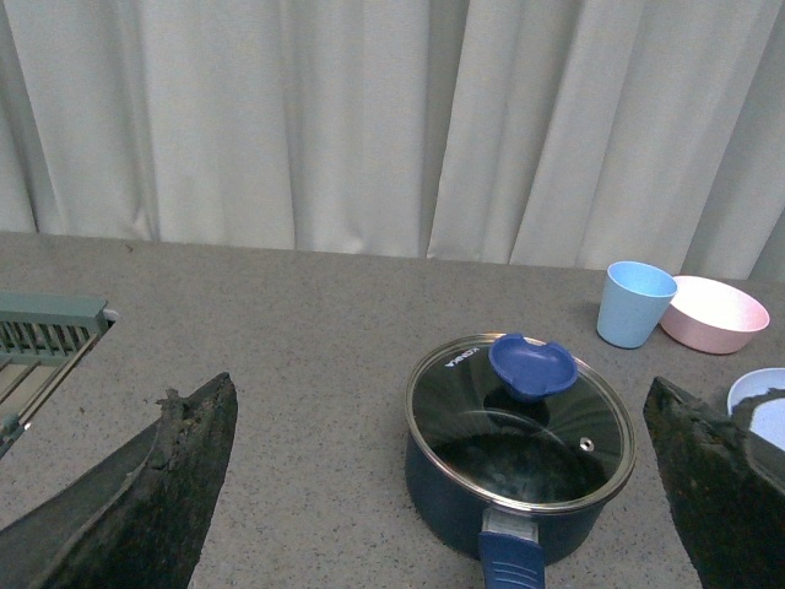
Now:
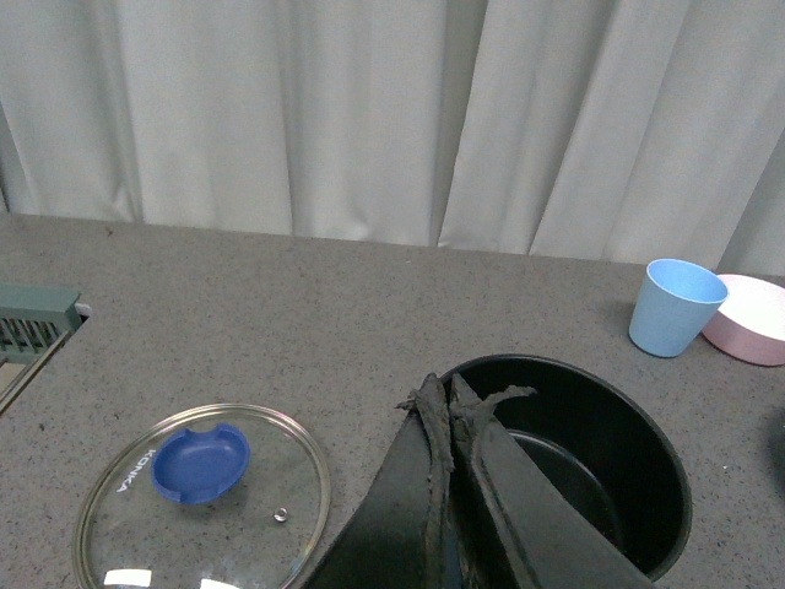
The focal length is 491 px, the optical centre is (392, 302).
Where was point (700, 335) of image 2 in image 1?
[659, 328]
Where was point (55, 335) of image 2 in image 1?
[84, 340]
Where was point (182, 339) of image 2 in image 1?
[199, 338]
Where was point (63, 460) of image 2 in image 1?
[102, 436]
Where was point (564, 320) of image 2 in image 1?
[539, 319]
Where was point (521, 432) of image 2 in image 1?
[498, 409]
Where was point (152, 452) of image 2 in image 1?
hidden
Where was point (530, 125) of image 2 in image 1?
[504, 148]
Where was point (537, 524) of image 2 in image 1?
on the gripper
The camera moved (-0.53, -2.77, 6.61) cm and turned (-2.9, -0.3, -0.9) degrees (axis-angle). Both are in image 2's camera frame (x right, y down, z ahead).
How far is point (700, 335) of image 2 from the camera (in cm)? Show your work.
Same point in image 1: (659, 328)
Lens distortion: small
Without the rotation = (659, 328) rotated by (2.9, 0.3, 0.9) degrees = (662, 307)
Parallax in x = 662 - 700 = -38 px
Pixels from centre = 662 - 392 = 270 px
Depth = (focal length × move right - pixels from centre × move ahead) / parallax = (491 × (-0.53) - 270 × 6.61) / (-38) = (-260.23 - 1784.7) / (-38) = -2044.93 / (-38) = 53.8 cm
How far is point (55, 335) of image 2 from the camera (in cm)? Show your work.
Same point in image 1: (84, 340)
Lens distortion: small
Without the rotation = (84, 340) rotated by (2.9, 0.3, 0.9) degrees = (88, 310)
Parallax in x = 88 - 55 = 33 px
Pixels from centre = 88 - 392 = -304 px
Depth = (focal length × move right - pixels from centre × move ahead) / parallax = (491 × (-0.53) - (-304) × 6.61) / 33 = (-260.23 - (-2009.44)) / 33 = 1749.21 / 33 = 53.0 cm
